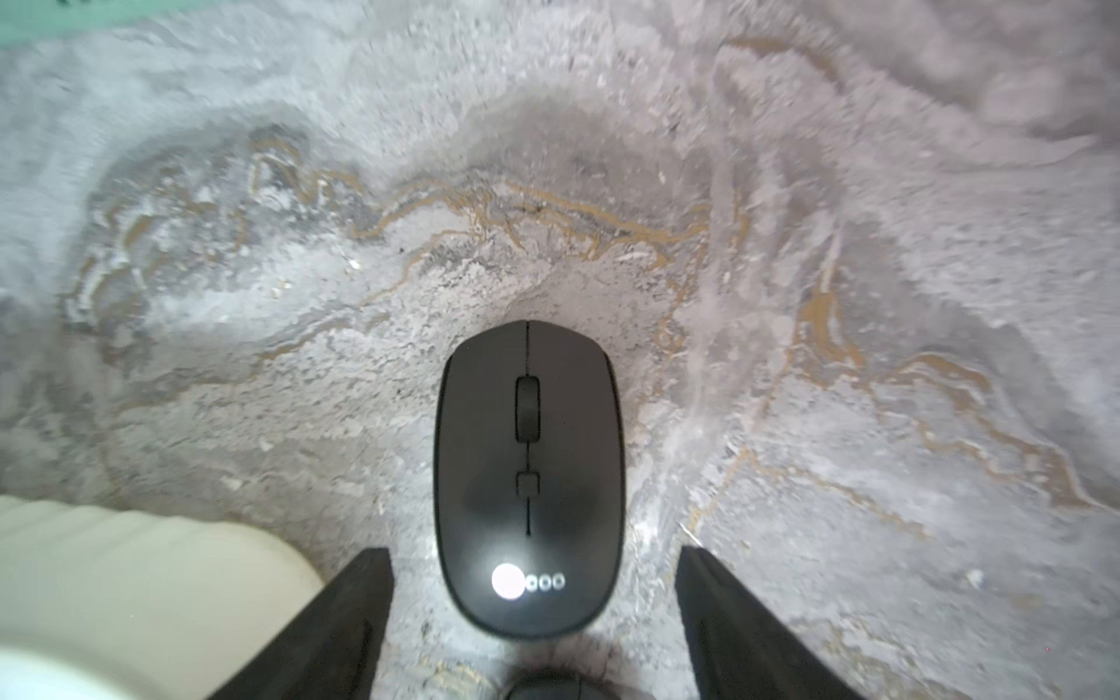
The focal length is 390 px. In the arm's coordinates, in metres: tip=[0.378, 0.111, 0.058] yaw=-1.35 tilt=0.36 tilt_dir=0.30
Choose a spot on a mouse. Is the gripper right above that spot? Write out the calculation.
Mouse: at (531, 470)
Where the gripper would land: (541, 523)
Error right in the image ~ -0.004 m
Error up in the image ~ 0.014 m
Image right, in the arm's axes = (cos(yaw), sin(yaw)) = (cos(-1.35), sin(-1.35)) = (0.219, -0.976)
Image up, in the arm's axes = (-sin(yaw), cos(yaw)) = (0.976, 0.219)
Move = error right * image right + error up * image up = -0.004 * (0.219, -0.976) + 0.014 * (0.976, 0.219) = (0.013, 0.007) m
New position = tip + move = (0.378, 0.111) + (0.013, 0.007) = (0.391, 0.118) m
Length of the move = sqrt(0.013**2 + 0.007**2) = 0.015 m
Lined up (within 0.02 m)? 0.015 < 0.02, so yes
